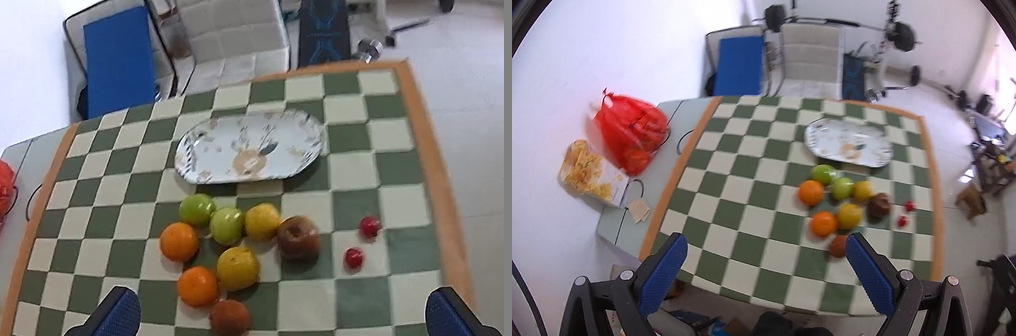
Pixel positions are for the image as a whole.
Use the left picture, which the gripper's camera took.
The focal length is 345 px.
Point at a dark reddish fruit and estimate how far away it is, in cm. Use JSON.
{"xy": [230, 319], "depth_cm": 44.0}
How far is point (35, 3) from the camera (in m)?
0.963
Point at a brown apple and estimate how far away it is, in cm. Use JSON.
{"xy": [298, 237], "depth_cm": 48.3}
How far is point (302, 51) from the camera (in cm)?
176.4
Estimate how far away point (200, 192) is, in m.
0.625
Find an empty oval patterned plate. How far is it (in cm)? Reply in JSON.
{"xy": [249, 151], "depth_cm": 64.5}
